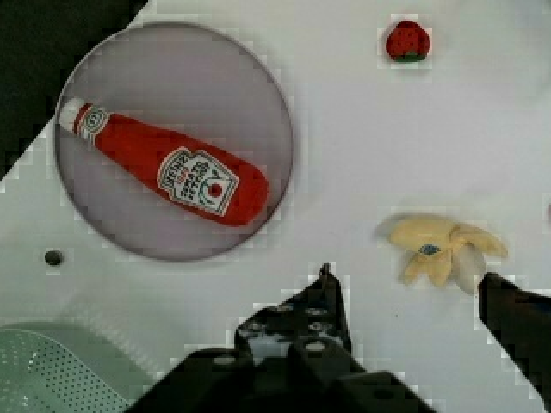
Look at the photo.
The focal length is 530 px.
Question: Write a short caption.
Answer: A toy ketchup bottle rests on a round plate, with a peeled toy banana and a small red strawberry-like toy nearby.

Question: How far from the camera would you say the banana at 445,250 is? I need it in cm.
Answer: 55.1 cm

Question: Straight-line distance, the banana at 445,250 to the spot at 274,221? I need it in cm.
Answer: 18.5 cm

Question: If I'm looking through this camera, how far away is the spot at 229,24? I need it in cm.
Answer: 59.5 cm

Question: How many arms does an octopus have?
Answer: An octopus has eight arms.

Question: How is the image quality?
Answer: It is low resolution, with blocky compression marks around the objects.

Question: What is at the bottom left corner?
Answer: A pale green container with small holes

